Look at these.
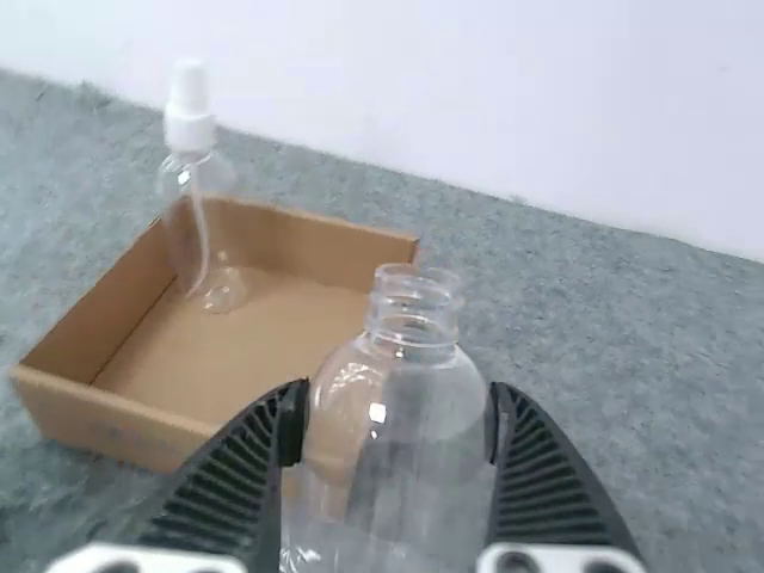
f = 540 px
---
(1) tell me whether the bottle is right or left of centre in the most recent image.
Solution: left
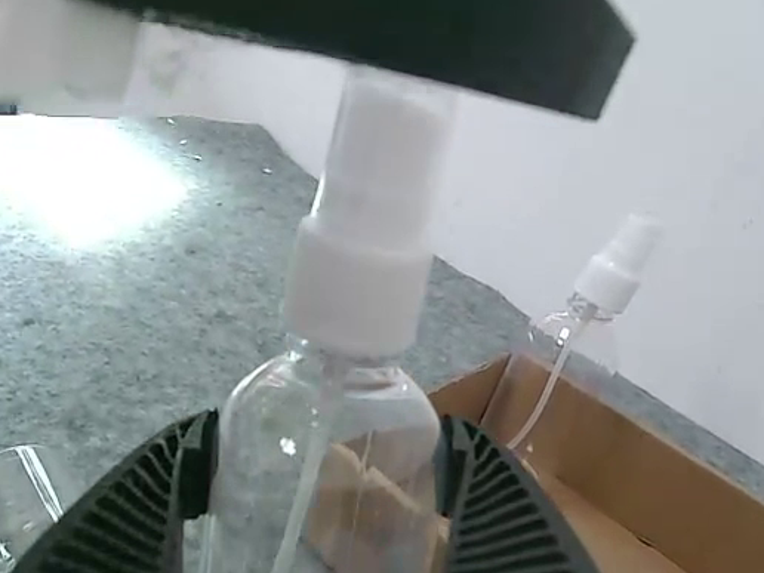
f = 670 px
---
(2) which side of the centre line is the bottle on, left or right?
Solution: right
